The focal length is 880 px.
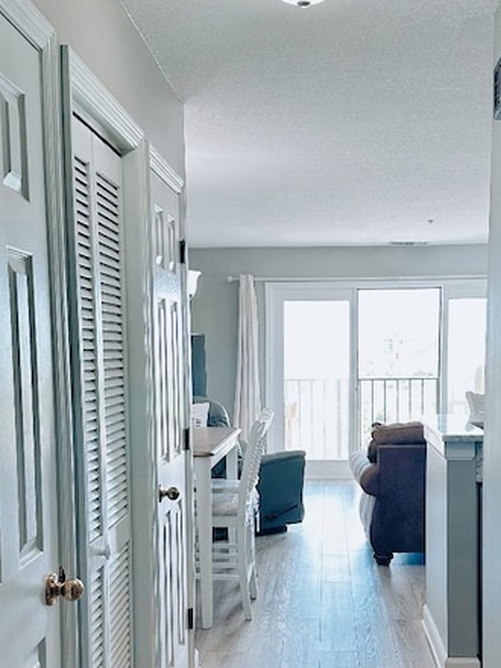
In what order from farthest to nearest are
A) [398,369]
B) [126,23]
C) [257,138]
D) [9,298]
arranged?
[398,369] → [257,138] → [126,23] → [9,298]

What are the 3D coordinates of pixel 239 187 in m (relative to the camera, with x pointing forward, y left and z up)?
(5.69, 0.07, 0.91)

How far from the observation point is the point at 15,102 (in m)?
1.73

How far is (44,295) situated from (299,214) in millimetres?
5193

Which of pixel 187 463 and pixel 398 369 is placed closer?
pixel 187 463

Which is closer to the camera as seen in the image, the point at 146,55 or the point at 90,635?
the point at 90,635

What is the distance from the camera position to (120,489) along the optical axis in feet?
8.82

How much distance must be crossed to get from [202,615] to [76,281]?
9.39 feet

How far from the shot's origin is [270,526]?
667cm

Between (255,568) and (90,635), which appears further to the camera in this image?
(255,568)

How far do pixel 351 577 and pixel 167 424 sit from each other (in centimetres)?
258

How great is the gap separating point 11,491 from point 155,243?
164 centimetres

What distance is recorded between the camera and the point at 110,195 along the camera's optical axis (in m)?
2.67

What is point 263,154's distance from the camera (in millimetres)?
4690

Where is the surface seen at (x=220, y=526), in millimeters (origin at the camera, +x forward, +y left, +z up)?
(4650, 160, -1033)

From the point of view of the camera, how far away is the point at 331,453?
9199mm

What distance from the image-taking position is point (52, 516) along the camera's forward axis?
1.82m

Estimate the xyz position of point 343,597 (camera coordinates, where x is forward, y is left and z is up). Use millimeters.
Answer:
(4902, -536, -1514)

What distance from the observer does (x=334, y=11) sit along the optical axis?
274 cm

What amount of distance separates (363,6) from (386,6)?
67mm

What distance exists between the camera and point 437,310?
901 cm

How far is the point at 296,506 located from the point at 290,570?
1.35m

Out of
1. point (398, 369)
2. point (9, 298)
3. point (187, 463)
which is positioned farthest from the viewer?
point (398, 369)
